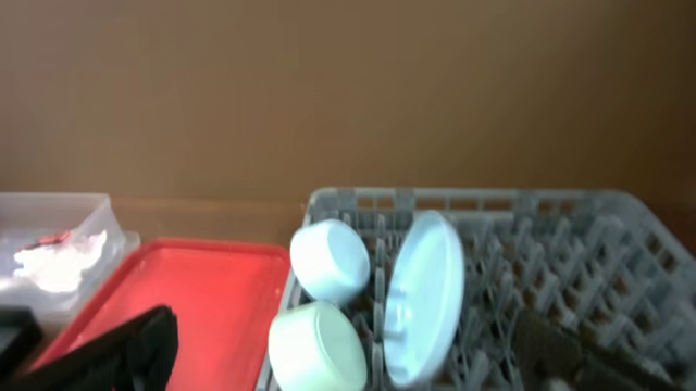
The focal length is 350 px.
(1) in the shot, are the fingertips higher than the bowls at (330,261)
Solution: no
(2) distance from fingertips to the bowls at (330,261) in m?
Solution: 0.340
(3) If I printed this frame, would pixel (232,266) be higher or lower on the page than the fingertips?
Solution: higher
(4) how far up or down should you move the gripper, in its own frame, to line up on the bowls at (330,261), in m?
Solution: 0.182 down
